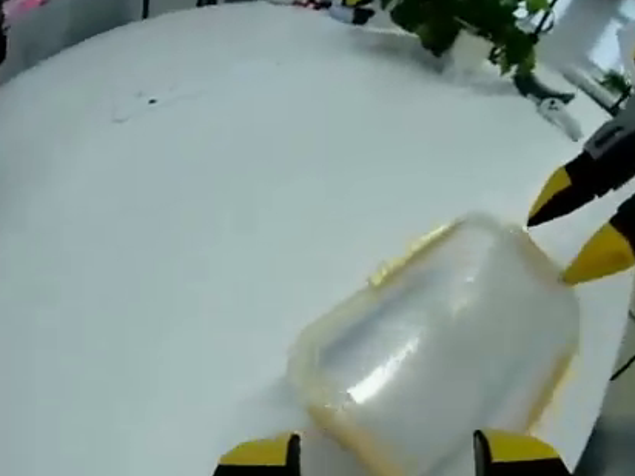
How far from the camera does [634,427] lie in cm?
13.9

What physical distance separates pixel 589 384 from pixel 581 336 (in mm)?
52

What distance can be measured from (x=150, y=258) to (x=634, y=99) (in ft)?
1.205

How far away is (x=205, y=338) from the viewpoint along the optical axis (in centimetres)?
19.9

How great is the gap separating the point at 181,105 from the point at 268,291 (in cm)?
29.3

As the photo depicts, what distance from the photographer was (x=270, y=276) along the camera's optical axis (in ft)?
0.770

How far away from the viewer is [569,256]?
30.1 cm

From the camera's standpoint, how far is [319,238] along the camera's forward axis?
0.263 m

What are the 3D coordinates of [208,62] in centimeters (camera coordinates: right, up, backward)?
(-19.4, 29.2, -46.9)

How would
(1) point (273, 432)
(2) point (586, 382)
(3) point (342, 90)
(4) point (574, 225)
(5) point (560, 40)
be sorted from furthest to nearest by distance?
(5) point (560, 40)
(3) point (342, 90)
(4) point (574, 225)
(2) point (586, 382)
(1) point (273, 432)

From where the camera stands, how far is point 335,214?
28.1cm

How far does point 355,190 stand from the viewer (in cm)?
30.5

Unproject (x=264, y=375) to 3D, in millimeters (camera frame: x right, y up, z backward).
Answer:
(-36, -82, -189)

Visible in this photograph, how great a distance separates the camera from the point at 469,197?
0.330 m

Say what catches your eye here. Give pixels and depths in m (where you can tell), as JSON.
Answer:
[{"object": "clear plastic food container", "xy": [438, 355]}, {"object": "potted plant", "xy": [461, 8], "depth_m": 0.475}, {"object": "white table", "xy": [119, 251], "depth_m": 0.231}]

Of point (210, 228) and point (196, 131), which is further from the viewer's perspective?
point (196, 131)

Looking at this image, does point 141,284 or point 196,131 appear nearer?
point 141,284

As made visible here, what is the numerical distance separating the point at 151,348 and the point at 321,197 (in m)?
0.186
